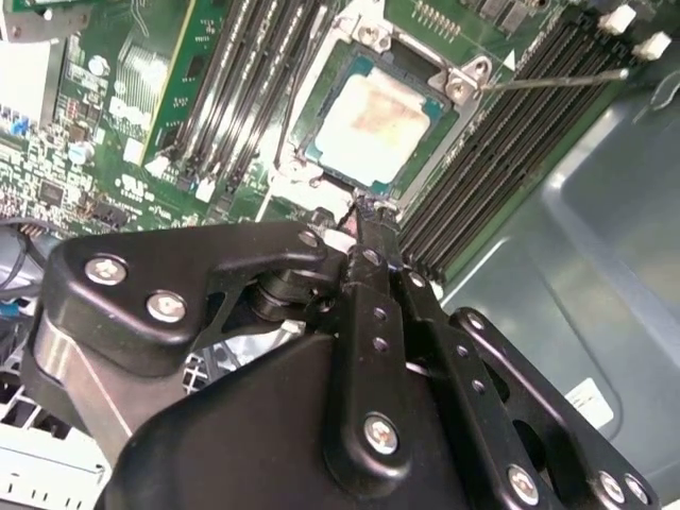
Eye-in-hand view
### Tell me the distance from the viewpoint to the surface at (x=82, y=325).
6.5 centimeters

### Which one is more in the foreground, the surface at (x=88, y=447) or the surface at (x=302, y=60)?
the surface at (x=302, y=60)

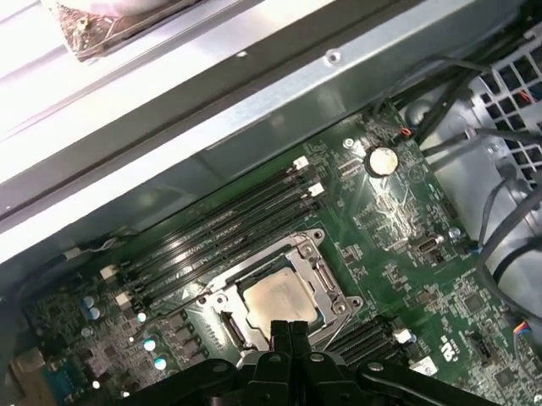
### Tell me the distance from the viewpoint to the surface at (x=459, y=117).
26.3 centimeters

